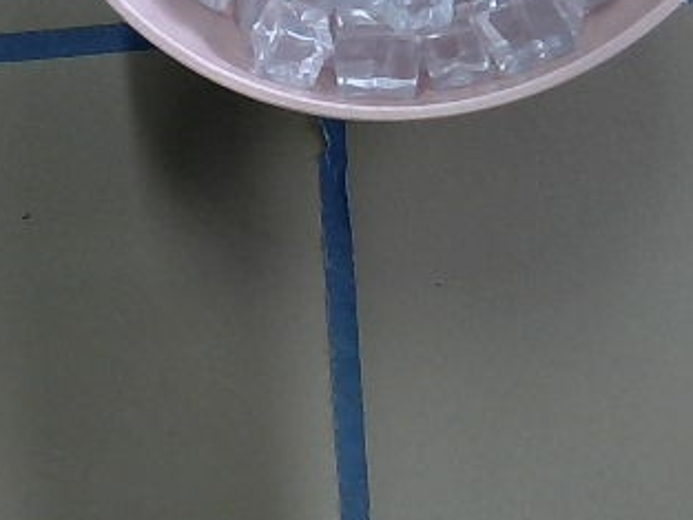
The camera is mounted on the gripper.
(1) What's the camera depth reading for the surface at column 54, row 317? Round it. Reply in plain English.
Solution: Approximately 14 in.
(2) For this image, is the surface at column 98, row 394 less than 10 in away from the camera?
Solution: no
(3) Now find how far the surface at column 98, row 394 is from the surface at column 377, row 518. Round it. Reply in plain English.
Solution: Close to 4 in.
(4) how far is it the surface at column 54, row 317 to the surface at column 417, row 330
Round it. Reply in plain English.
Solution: It comes to 5 in.
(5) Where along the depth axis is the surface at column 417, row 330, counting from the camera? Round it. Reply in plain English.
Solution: Roughly 14 in from the viewpoint.
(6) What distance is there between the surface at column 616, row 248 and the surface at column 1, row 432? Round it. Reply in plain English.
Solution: The distance is about 9 in.
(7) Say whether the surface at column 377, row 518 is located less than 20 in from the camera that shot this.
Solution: yes
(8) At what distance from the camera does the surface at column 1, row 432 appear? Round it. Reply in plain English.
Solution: Roughly 14 in.
